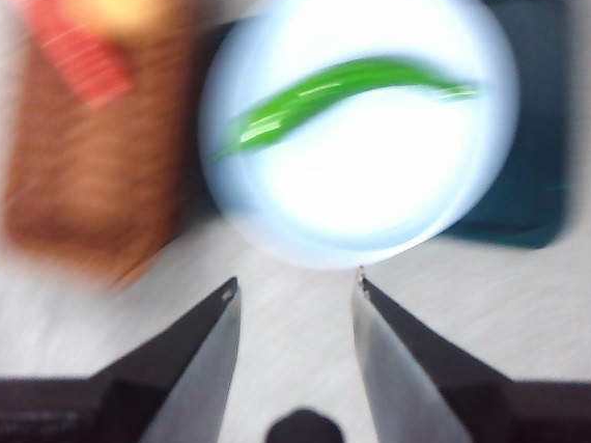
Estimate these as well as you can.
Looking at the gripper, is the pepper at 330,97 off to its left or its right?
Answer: right
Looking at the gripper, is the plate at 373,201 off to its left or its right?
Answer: right
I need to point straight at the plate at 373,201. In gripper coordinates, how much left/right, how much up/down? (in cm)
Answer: 5.1 cm to the right / 4.4 cm down
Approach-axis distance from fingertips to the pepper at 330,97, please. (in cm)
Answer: ~21.3 cm
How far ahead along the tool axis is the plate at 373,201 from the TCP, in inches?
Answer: ~7.4 in
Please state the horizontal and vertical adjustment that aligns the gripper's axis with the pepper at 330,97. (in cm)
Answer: 2.1 cm to the right / 2.2 cm up
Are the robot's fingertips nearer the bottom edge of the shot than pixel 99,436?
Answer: no
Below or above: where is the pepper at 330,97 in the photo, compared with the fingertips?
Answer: above
